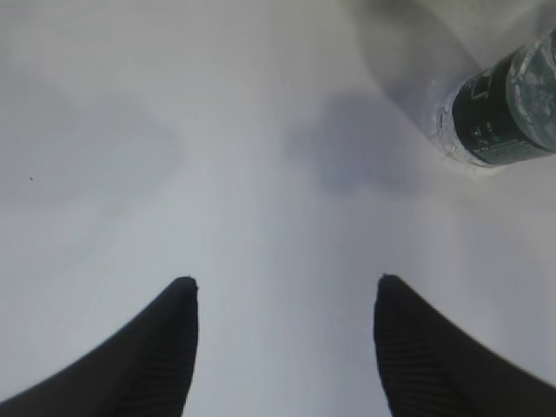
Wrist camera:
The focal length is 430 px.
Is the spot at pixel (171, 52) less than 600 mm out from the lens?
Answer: Yes.
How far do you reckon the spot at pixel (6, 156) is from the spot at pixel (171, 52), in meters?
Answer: About 0.12 m apart.
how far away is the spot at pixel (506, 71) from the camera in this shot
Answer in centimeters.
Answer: I'd estimate 21 cm.
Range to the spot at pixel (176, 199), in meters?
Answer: It's about 0.27 m away.
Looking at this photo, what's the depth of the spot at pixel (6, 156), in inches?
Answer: The depth is 10 in.
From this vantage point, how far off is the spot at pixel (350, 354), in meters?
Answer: Approximately 0.28 m.
